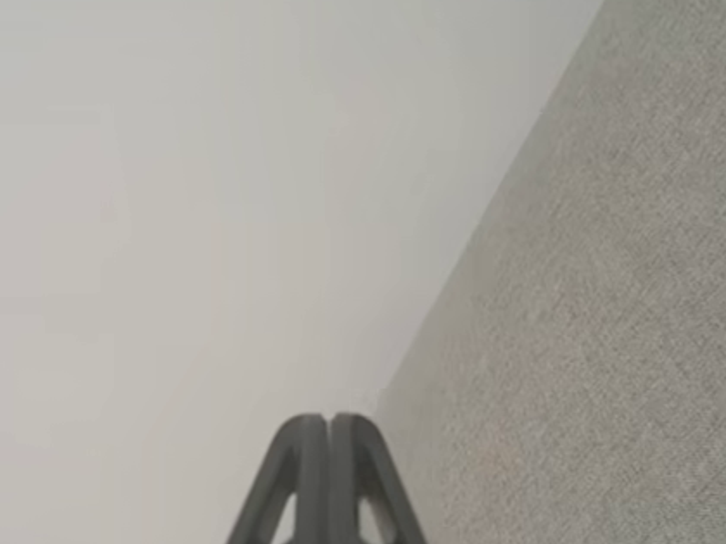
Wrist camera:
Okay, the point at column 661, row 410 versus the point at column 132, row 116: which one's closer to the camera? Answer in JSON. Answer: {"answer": "point at column 661, row 410"}
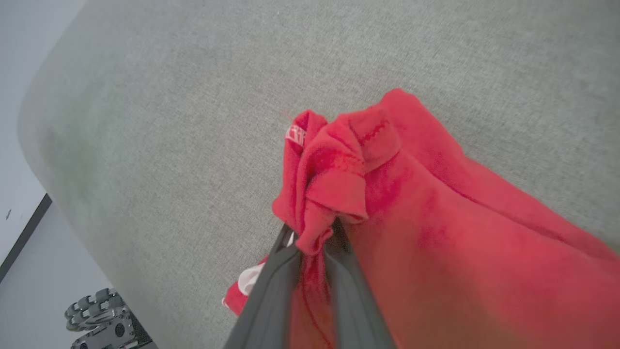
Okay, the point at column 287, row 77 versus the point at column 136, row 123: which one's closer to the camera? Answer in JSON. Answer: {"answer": "point at column 287, row 77"}
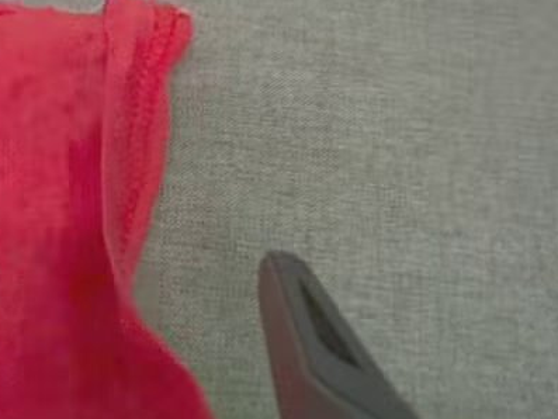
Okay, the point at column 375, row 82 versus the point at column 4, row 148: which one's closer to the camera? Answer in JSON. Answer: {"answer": "point at column 4, row 148"}
